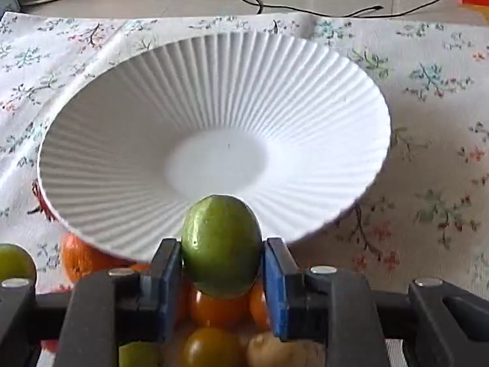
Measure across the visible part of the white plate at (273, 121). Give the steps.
Physical span ≈ 20.6 cm
Edge pixels: (38, 165), (389, 119)
Span in pixels = √((389 - 38)² + (165 - 119)²) = 354 px
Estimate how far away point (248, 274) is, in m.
0.134
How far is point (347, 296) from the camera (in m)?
0.085
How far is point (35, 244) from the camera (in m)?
0.291
